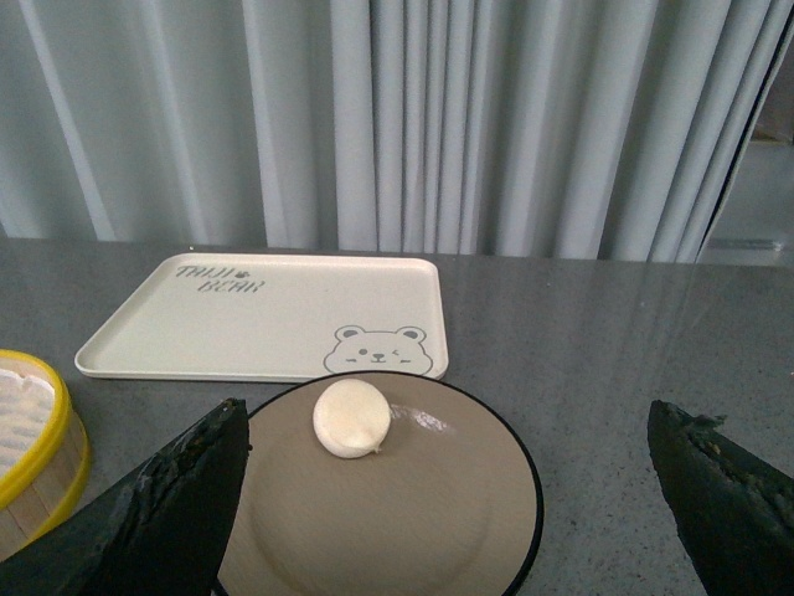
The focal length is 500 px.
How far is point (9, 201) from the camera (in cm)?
72.8
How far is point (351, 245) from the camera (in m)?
0.744
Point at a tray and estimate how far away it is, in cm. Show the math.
Location: (211, 317)
Endpoints: (111, 315), (441, 321)
Span in pixels = sqrt((441 - 111)^2 + (321 - 315)^2) = 330 px
Real span: about 37.7 cm
Depth = focal length * real span / span in pixels = 500 * 37.7 / 330 = 57.1 cm
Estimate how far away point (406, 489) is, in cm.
35.7
